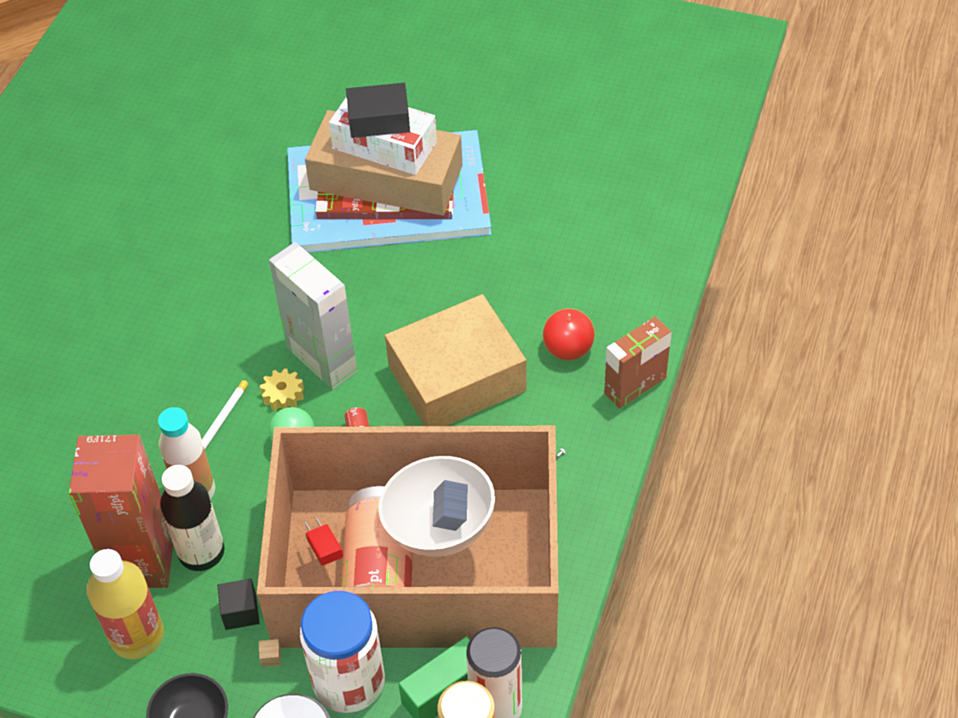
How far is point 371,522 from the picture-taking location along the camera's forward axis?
170.2 centimetres

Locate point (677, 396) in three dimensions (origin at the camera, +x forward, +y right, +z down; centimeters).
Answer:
(270.9, 33.3, 6.4)

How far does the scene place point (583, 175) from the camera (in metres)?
2.092

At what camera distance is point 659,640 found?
2.444 metres

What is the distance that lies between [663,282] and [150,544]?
2.322 feet

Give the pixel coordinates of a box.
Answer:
[314,315]

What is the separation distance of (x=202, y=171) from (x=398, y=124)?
12.52 inches

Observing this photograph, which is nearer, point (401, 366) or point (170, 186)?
point (401, 366)

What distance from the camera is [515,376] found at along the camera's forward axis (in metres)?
1.856

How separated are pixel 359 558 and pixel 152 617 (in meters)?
0.222

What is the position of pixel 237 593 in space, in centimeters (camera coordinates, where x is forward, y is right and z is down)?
(170.2, -25.5, 24.7)

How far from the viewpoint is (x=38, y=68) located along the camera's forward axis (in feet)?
7.345

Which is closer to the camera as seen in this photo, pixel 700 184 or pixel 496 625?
pixel 496 625

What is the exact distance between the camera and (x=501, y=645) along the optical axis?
1551 mm

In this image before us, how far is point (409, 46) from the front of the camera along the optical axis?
7.363 feet

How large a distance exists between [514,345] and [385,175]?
0.293m

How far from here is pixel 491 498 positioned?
1.680 metres

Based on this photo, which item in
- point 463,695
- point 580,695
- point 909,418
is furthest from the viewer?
point 909,418
